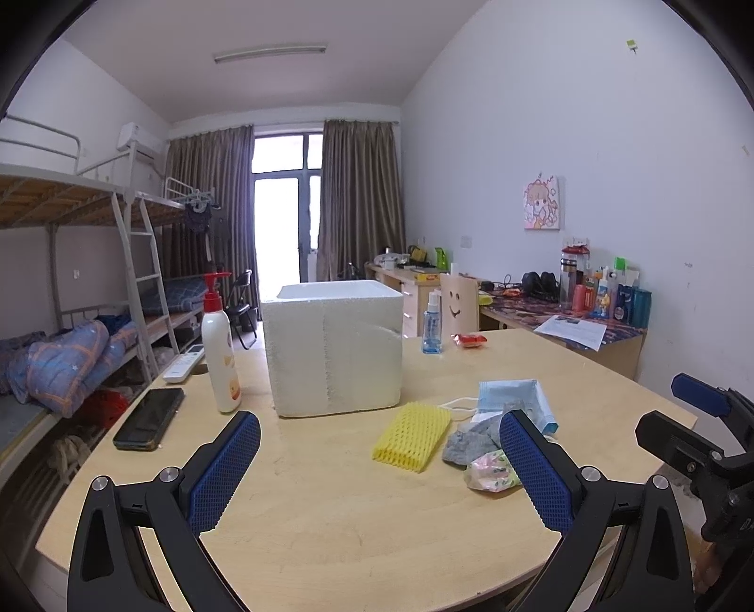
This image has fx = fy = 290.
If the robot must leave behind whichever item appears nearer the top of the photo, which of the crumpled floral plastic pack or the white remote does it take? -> The crumpled floral plastic pack
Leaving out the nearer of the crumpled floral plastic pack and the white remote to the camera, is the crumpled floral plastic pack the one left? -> No
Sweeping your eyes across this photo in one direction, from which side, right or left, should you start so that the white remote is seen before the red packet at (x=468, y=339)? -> Left
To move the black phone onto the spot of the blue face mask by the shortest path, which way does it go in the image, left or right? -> Right
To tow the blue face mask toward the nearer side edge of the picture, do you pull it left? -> No
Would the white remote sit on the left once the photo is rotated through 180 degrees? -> No
